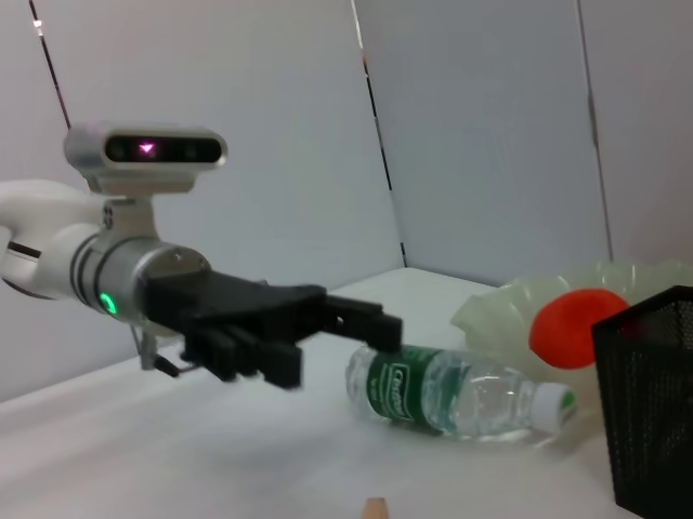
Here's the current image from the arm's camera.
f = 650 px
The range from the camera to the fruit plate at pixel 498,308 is 24 inches.
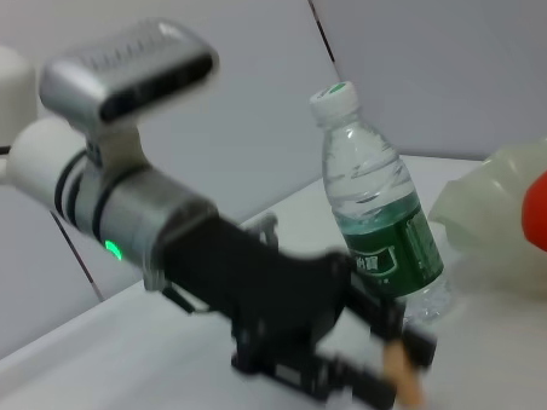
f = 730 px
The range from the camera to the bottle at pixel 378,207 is 20 inches.
